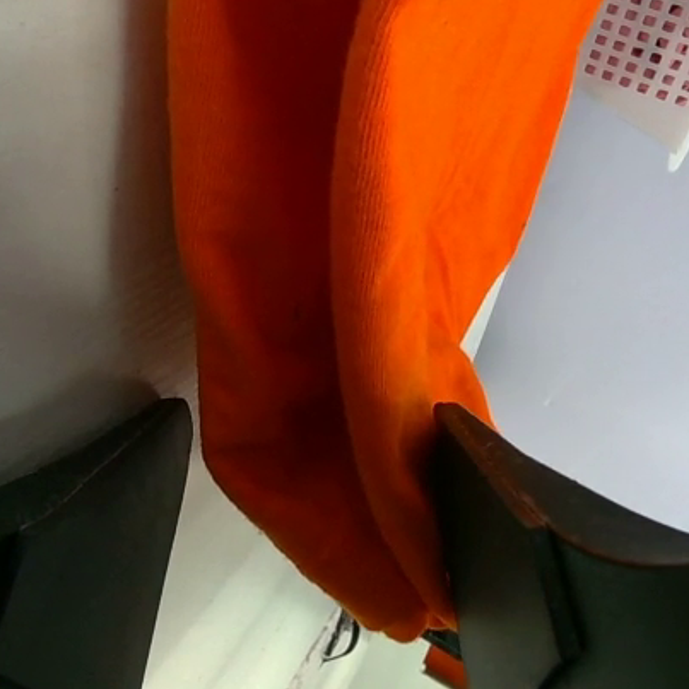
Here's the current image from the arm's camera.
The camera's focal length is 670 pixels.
### Sideways direction to move the gripper away from the white basket at (679, 9)?
left

### Horizontally, relative to the orange t-shirt at (371, 69), is the white basket at (679, 9) left or right in the picture?
right

